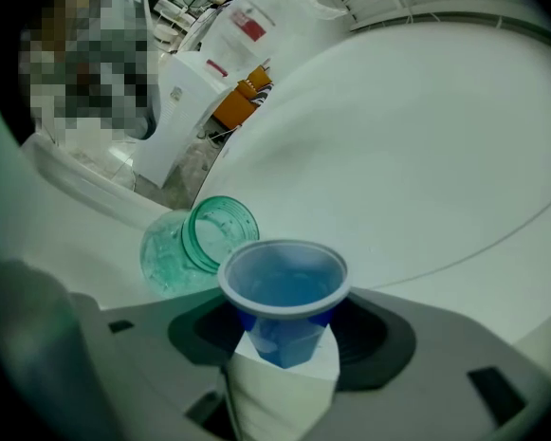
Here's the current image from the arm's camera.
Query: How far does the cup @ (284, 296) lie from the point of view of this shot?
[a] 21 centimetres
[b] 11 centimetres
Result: b
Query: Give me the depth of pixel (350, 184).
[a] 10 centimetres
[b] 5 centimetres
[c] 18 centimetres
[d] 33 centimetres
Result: c
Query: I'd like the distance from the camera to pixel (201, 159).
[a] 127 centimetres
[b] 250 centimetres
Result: a
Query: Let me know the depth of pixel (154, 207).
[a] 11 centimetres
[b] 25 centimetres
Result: b
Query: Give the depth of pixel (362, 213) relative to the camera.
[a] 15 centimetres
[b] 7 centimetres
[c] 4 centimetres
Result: a
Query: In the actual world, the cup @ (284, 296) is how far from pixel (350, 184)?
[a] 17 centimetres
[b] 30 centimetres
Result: a
